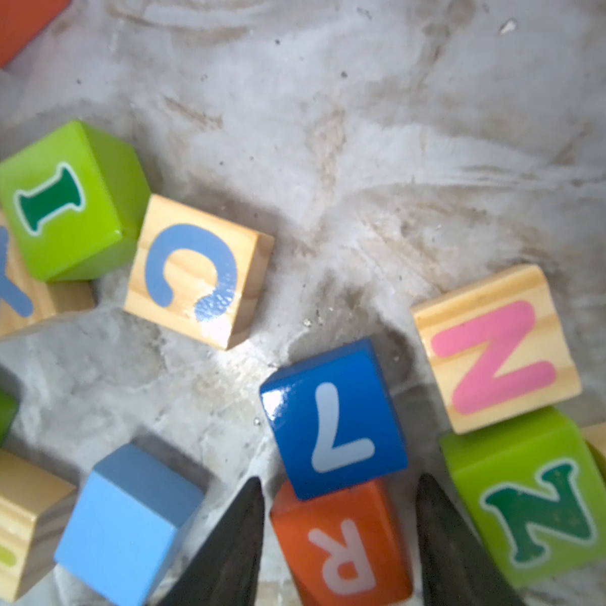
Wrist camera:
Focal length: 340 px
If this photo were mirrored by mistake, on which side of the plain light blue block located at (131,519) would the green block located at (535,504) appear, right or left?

left

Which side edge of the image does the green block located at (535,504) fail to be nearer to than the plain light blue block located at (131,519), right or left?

left

